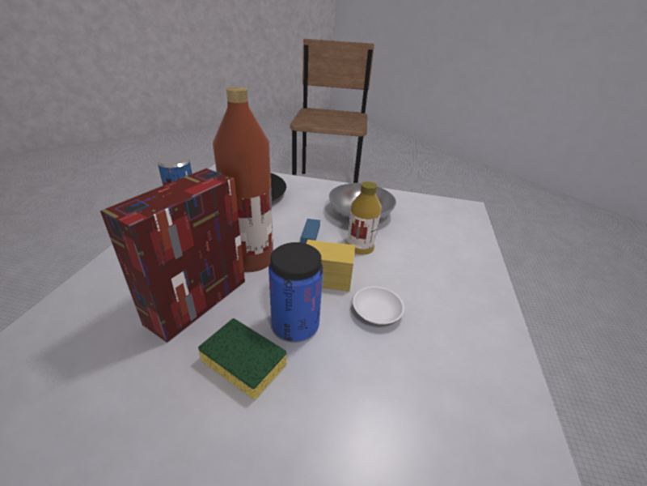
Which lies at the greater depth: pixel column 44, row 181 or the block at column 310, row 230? Pixel column 44, row 181.
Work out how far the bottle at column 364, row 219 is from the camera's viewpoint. 658 mm.
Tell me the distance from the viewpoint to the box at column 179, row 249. 460 mm.
